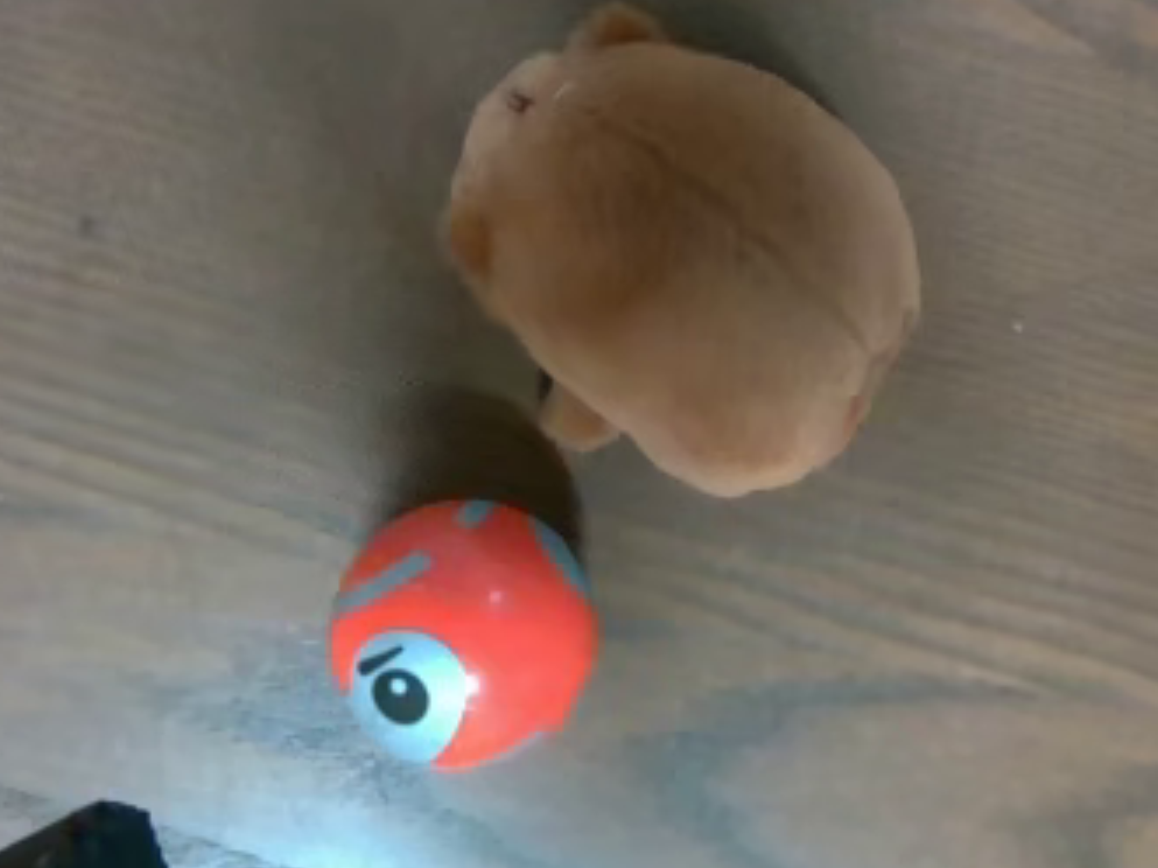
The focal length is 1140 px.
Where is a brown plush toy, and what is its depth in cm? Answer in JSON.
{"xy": [680, 222], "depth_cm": 22.3}
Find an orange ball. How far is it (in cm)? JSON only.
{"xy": [460, 645], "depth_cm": 22.8}
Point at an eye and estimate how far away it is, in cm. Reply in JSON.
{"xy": [407, 691], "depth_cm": 22.9}
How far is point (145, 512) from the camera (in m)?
0.274
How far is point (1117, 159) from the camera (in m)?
0.329
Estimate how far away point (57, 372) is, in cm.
27.4
